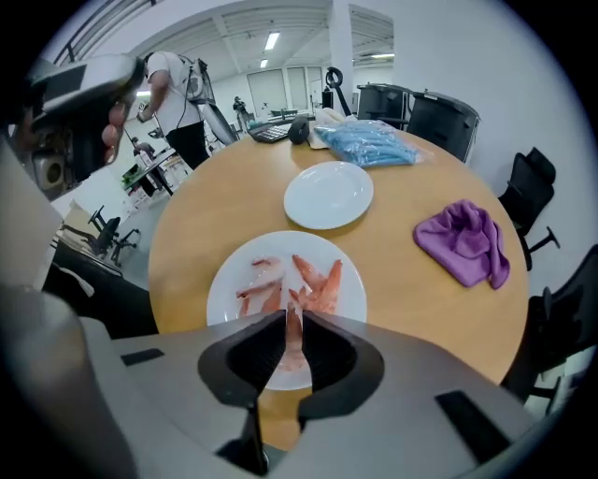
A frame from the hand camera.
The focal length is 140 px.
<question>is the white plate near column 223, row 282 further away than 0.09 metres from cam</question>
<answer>Yes.</answer>
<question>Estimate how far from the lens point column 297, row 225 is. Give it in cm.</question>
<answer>Around 18.5 centimetres.</answer>
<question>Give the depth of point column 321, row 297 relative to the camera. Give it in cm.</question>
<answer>Close to 12.2 centimetres.</answer>
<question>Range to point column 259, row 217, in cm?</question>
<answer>I'd say 20.3 centimetres.</answer>
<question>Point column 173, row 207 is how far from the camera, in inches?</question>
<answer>10.6 inches.</answer>
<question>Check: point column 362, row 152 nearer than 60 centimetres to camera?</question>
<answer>Yes.</answer>
